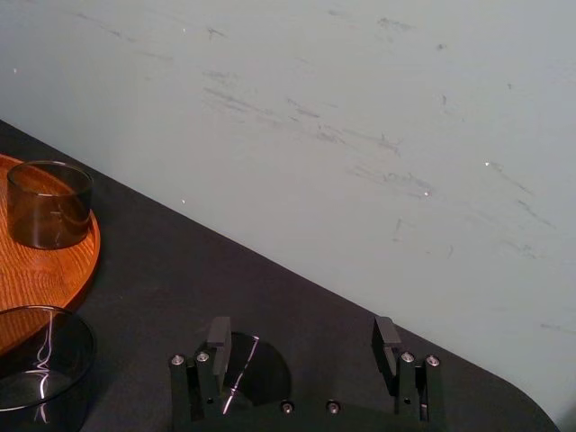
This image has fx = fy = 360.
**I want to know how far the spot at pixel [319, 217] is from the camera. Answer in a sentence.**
Relative to the camera, the spot at pixel [319, 217] sits at a depth of 41.7 cm.

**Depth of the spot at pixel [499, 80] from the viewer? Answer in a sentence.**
The depth of the spot at pixel [499, 80] is 32.2 cm.

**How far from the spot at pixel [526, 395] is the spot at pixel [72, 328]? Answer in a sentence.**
The distance from the spot at pixel [72, 328] to the spot at pixel [526, 395] is 45.6 cm.

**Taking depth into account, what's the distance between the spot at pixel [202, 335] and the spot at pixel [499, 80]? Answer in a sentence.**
The Euclidean distance from the spot at pixel [202, 335] to the spot at pixel [499, 80] measures 35.1 cm.

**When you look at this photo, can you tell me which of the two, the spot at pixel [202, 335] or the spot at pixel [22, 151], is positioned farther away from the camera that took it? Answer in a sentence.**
Of the spot at pixel [202, 335] and the spot at pixel [22, 151], the camera is farther from the spot at pixel [22, 151].

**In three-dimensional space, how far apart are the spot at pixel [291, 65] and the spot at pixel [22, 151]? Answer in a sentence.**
The segment joining the spot at pixel [291, 65] and the spot at pixel [22, 151] has a length of 36.4 cm.

